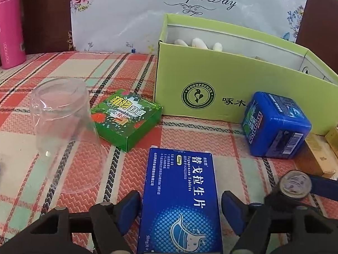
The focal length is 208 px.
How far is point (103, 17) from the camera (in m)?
0.338
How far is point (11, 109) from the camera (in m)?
0.210
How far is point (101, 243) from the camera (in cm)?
6.5
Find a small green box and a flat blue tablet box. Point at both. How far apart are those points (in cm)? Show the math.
Small green box: at (126, 117), depth ≈ 20.3 cm
Flat blue tablet box: at (181, 196), depth ≈ 14.1 cm
Offset in the image plane ≈ 8.3 cm
Depth offset = 20.3 − 14.1 = 6.2 cm
Distance = √(offset in the image plane² + depth offset²) = √(8.3² + 6.2²) = 10.4 cm
